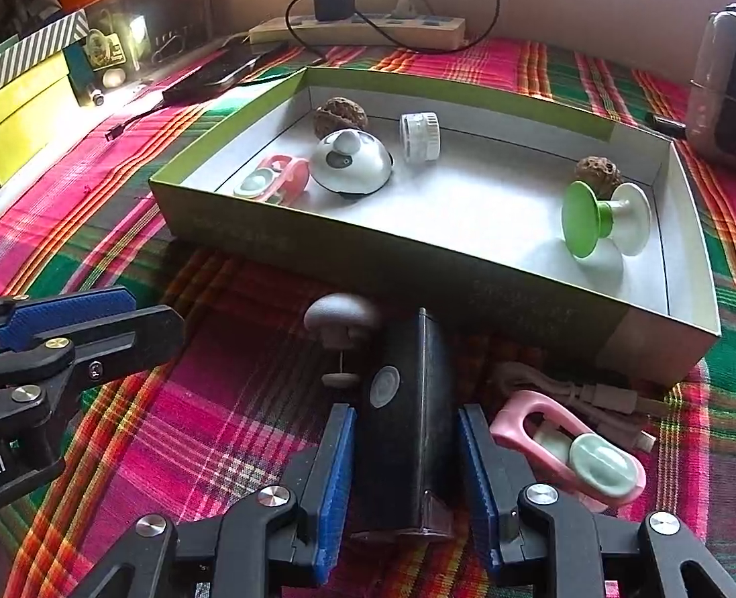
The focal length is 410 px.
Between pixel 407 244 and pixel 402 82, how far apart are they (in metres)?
0.156

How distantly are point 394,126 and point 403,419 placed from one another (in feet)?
0.673

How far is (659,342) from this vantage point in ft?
0.368

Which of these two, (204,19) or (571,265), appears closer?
(571,265)

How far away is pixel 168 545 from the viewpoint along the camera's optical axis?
0.061 meters

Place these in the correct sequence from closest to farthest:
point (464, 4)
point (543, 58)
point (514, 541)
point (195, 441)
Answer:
1. point (514, 541)
2. point (195, 441)
3. point (543, 58)
4. point (464, 4)

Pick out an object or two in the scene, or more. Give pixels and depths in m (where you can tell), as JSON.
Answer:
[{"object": "white dome gadget", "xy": [353, 162], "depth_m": 0.195}, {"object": "open cardboard box", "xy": [512, 293], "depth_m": 0.127}, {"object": "green-and-white spool", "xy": [604, 219], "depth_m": 0.151}, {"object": "white mushroom-shaped knob", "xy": [341, 327], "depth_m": 0.130}, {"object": "small white jar", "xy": [420, 135], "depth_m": 0.204}, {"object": "white cable", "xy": [600, 397]}]

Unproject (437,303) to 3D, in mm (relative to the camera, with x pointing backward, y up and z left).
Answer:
(-147, -1, -25)

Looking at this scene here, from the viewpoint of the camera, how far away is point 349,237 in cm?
14.1

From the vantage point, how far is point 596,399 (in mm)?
115

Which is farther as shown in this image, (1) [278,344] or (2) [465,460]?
(1) [278,344]

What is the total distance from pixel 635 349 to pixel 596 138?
0.145m

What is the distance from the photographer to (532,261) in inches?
6.65

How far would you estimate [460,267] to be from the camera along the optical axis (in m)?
0.129

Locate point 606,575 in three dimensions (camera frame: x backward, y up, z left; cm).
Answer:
(-5.8, -5.5, -4.6)

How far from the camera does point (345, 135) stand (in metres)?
0.194

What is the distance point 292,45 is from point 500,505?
19.73 inches

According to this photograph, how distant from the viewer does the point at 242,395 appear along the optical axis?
139mm
